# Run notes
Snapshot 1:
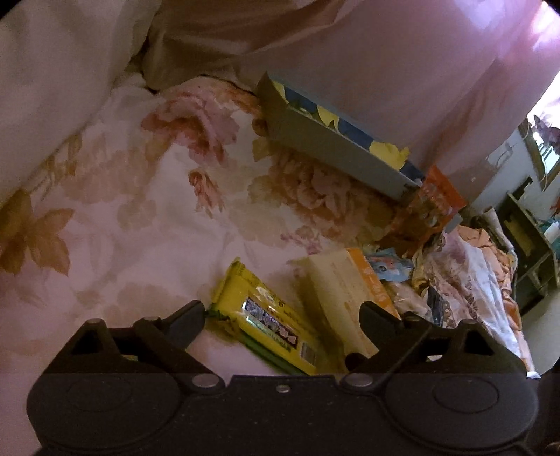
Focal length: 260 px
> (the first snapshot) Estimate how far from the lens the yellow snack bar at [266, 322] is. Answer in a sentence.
The camera is 6.7 inches from the yellow snack bar at [266, 322].
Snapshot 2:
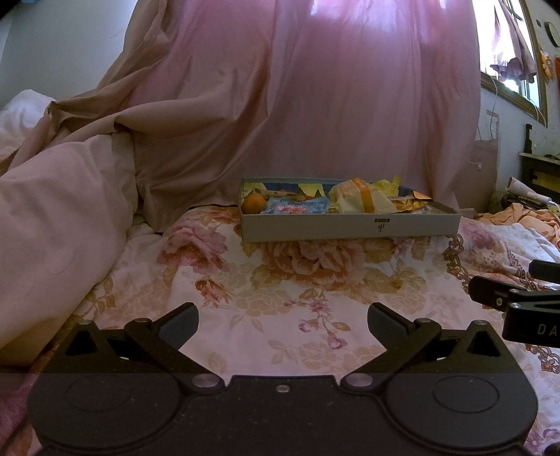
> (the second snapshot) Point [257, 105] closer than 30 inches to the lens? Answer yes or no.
yes
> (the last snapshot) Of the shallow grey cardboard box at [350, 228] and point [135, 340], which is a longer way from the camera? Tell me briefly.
Looks like the shallow grey cardboard box at [350, 228].
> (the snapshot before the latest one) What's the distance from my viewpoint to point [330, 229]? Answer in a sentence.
Point [330, 229] sits about 12.5 inches away.
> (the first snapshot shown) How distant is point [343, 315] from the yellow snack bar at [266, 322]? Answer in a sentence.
They're about 2.2 inches apart.
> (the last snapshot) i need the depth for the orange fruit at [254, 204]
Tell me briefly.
13.8 inches from the camera.
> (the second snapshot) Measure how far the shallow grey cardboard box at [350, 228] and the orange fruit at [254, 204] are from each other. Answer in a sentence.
That's roughly 5.1 inches.
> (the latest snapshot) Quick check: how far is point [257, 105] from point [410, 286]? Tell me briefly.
Roughly 17.2 inches in a straight line.
